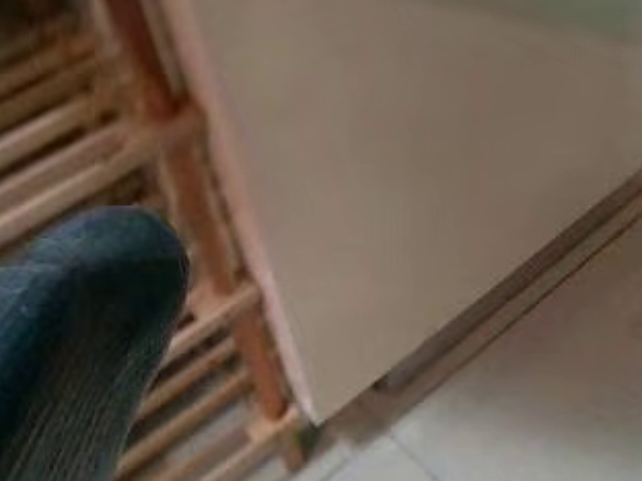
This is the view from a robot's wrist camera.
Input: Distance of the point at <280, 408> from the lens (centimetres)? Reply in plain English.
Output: Measured from the camera, the point at <280, 408> is 82.5 centimetres away.
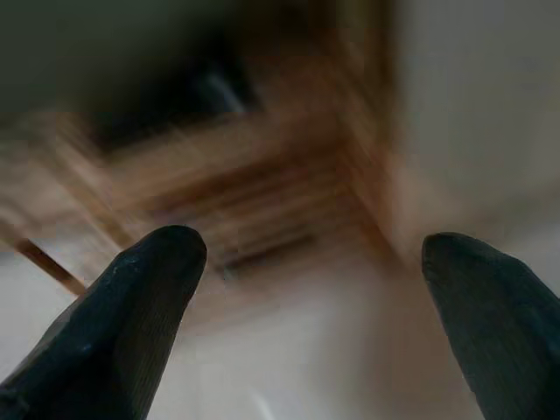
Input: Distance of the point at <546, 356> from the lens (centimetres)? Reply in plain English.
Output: Measured from the camera, the point at <546, 356> is 6.0 centimetres away.
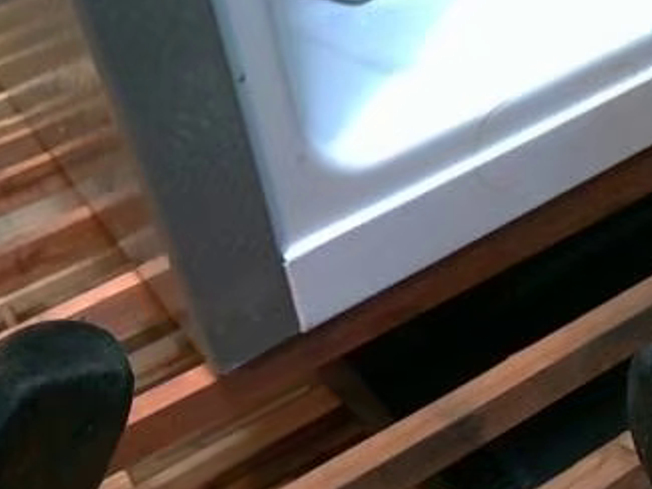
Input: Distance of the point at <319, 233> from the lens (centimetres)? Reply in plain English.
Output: Measured from the camera, the point at <319, 233> is 18.0 centimetres away.
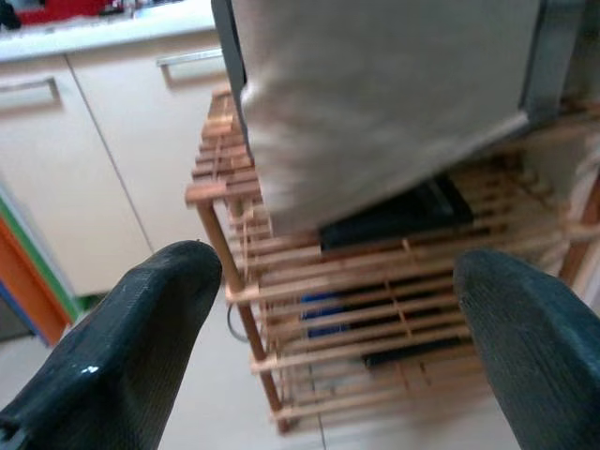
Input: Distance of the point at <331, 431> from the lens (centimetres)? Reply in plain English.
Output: Measured from the camera, the point at <331, 431> is 83.9 centimetres away.
